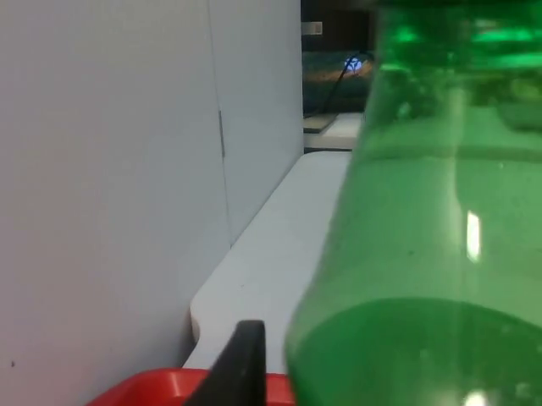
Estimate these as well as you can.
Is point [223, 33] or point [5, 166] the nearer one?

point [5, 166]

For this image, is the red tray at [148, 388] less than 70cm away from the camera?

Yes

Relative to the camera, is point [185, 109] farther off than point [310, 123]?

No

